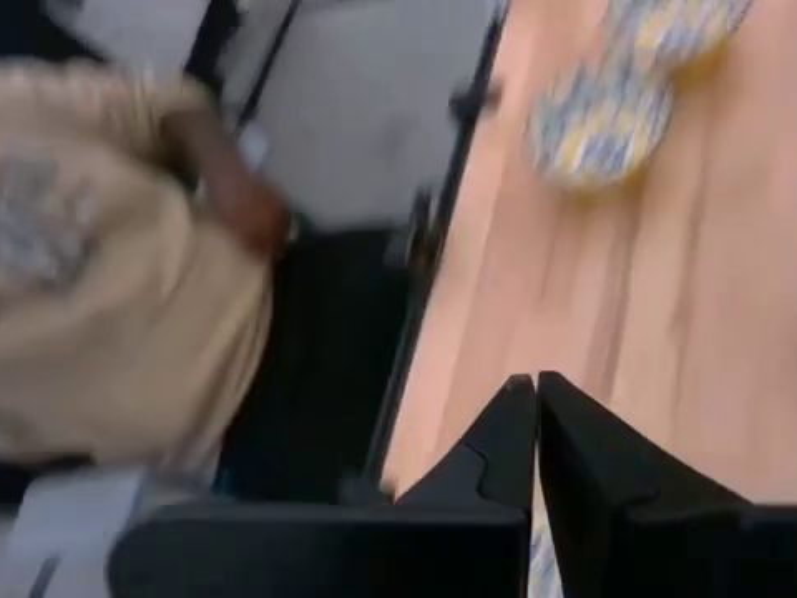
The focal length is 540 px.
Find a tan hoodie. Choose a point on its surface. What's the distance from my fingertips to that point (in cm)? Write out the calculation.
Where the fingertips would meet: pixel (528, 394), depth ≈ 10.9 cm
Tan hoodie: pixel (107, 299), depth ≈ 66.7 cm
Ahead = object depth − fingertip depth = 66.7 − 10.9 = 55.8 cm
Right of the fingertips ≈ -47.7 cm
Down from the fingertips ≈ -2.3 cm
Straight-line distance = √(ahead² + right² + down²) = √(55.8² + (-47.7)² + (-2.3)²) = 73.4 cm
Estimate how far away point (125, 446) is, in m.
0.698
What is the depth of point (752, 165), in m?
0.430
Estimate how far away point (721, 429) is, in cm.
37.2
